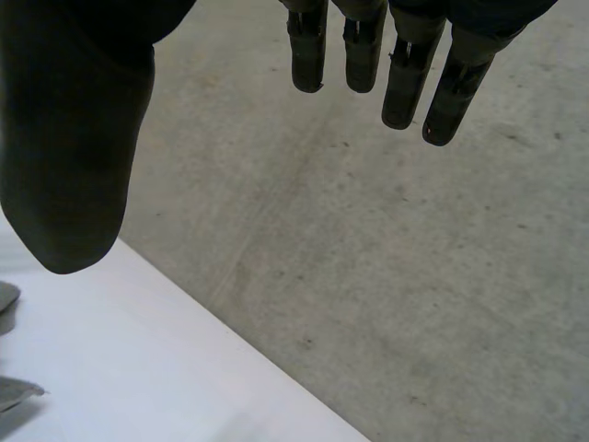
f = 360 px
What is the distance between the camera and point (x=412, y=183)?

The camera is 636 mm from point (x=412, y=183).

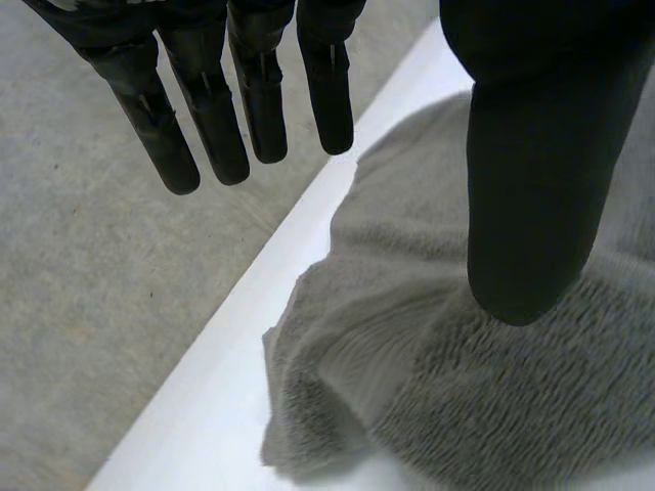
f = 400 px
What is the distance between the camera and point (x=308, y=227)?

The camera is 634 mm from point (x=308, y=227).

